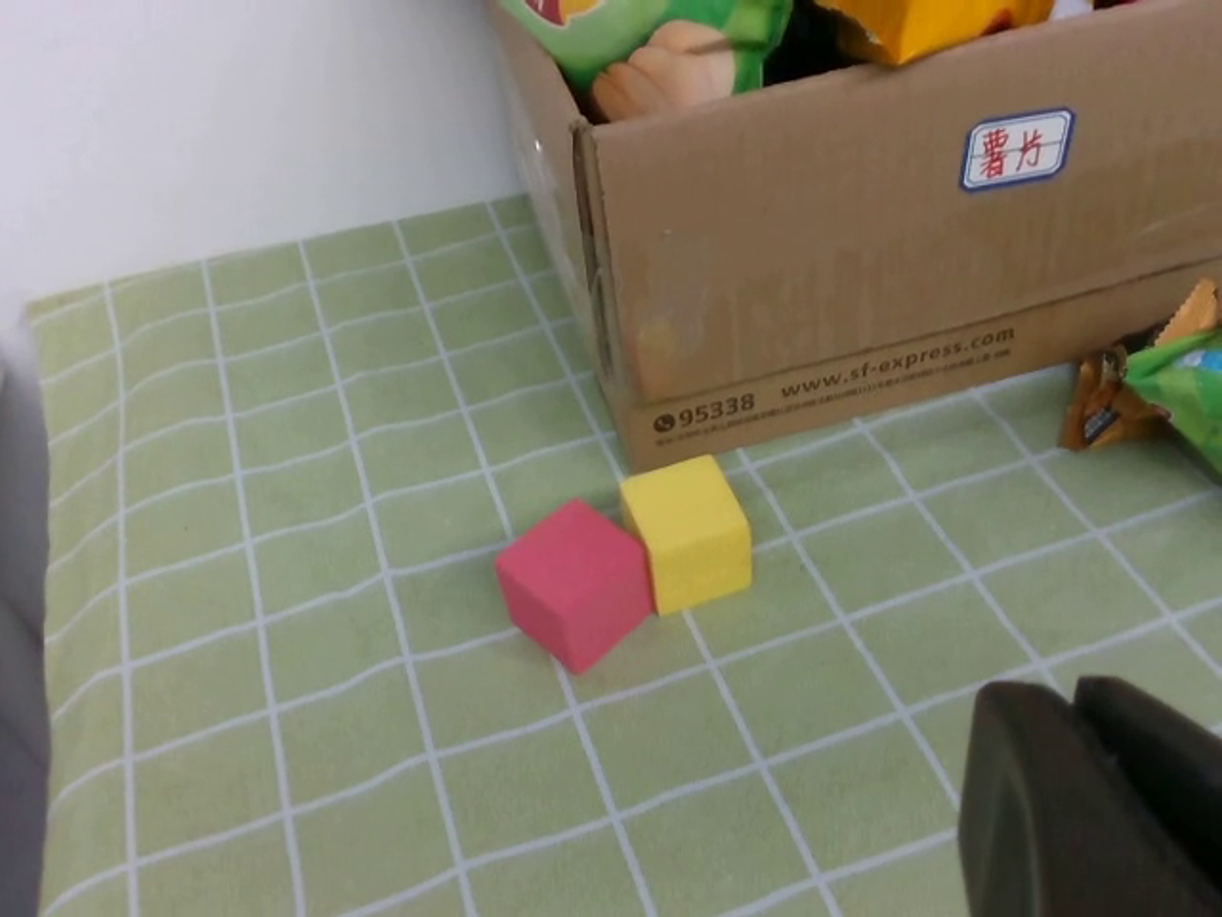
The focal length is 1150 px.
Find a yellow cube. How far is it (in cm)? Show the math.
Location: (680, 507)
Endpoints: (668, 467), (712, 599)
Apparent size = √((712 − 668)² + (599 − 467)²) = 139 px
Physical size ≈ 4.9 cm
Depth = focal length × physical size / apparent size = 1150 × 4.9 / 139 = 40.5 cm
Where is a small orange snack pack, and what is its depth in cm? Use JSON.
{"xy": [898, 29], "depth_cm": 33.3}
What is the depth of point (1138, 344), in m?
0.460
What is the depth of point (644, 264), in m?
0.370
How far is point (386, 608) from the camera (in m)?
0.417
